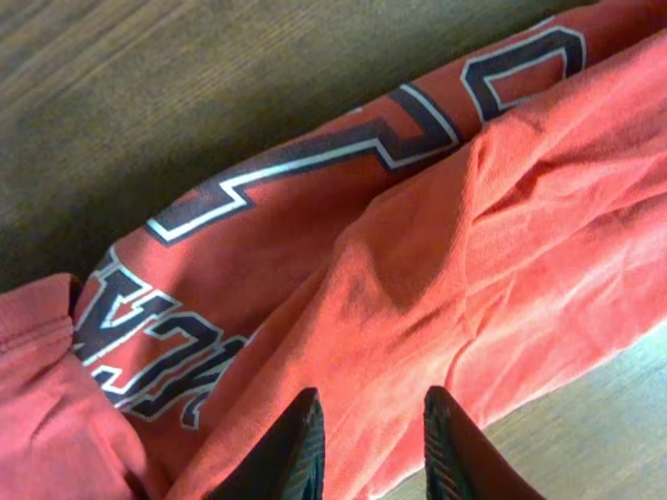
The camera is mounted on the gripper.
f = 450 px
(1) Distance of the clothes seen at <557, 209> from the lens (centimeters)? Roughly is fine.
Solution: The distance from the camera to the clothes seen at <557, 209> comes out to 15 centimetres.
(2) What's the range from the camera to pixel <382, 184> (centimeters)? Roughly is fine.
Solution: The depth of pixel <382, 184> is 16 centimetres.
(3) depth from camera for pixel <296, 246>
I need it in centimeters. Roughly is fine.
Solution: Pixel <296, 246> is at a depth of 16 centimetres.
(4) What's the distance from my viewpoint to pixel <478, 103> (centimeters)? Roughly is fine.
Solution: From the viewpoint of this photo, pixel <478, 103> is 16 centimetres away.
